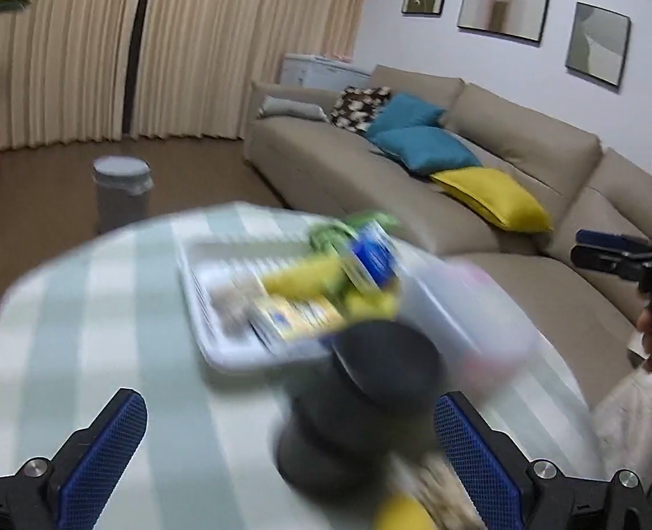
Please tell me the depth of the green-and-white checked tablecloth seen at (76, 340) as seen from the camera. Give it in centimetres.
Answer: 24.7cm.
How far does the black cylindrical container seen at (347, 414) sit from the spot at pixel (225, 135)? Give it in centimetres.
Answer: 286.5cm.
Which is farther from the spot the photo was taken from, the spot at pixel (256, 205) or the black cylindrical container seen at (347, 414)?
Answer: The spot at pixel (256, 205).
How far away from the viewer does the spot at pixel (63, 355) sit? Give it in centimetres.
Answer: 23.0cm.
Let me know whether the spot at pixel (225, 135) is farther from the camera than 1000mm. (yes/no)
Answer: Yes.
